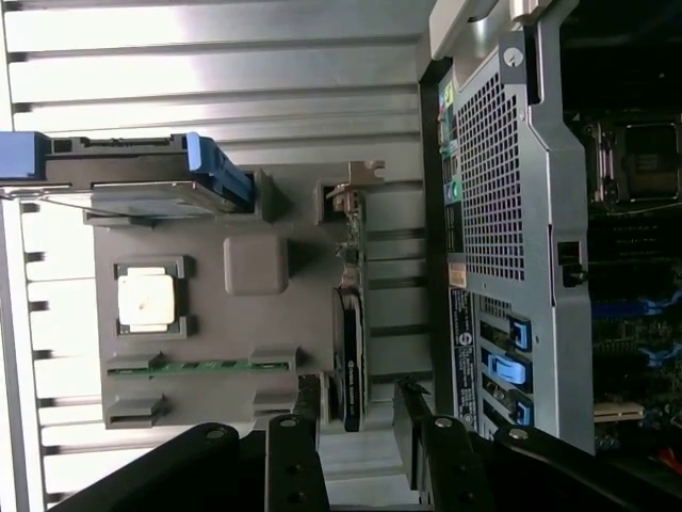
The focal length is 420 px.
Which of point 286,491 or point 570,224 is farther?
point 570,224

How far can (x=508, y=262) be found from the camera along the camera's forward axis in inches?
8.73

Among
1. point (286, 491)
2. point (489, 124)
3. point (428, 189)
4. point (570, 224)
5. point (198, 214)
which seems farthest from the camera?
point (428, 189)

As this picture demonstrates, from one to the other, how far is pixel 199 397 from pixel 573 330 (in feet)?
0.91

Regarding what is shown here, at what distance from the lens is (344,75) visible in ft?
1.11

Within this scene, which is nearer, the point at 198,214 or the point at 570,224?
the point at 570,224

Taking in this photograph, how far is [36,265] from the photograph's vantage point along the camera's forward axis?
337mm

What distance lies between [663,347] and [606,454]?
0.10m

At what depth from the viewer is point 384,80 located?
34.0cm

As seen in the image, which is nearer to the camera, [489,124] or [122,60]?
[489,124]

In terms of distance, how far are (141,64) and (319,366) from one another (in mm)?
283

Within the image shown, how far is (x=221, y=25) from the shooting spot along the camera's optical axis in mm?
334

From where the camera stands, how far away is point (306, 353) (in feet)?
1.12

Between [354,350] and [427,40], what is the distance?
0.742 ft

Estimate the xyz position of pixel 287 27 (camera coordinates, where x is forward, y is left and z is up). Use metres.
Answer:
(0.335, 0.043, 0.188)

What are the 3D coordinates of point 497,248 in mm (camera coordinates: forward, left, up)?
(240, -90, 7)

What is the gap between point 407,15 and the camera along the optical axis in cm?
33.7

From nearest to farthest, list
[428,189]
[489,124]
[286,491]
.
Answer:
1. [286,491]
2. [489,124]
3. [428,189]

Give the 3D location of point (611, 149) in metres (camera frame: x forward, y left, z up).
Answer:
(0.326, -0.213, 0.087)

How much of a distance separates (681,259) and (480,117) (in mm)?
225

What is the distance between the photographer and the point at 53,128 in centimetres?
33.4

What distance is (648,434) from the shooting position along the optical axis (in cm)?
33.1
